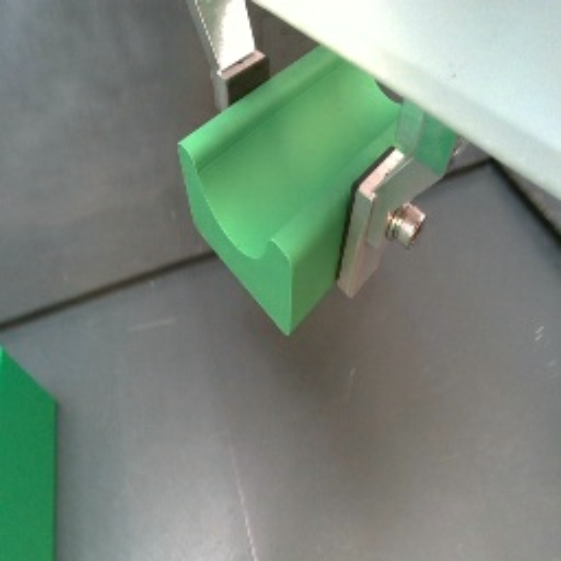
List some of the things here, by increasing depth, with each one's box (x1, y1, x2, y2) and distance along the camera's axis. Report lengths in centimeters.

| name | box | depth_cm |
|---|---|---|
| green block | [180, 48, 401, 333] | 14.3 |
| green block | [0, 348, 55, 561] | 16.3 |

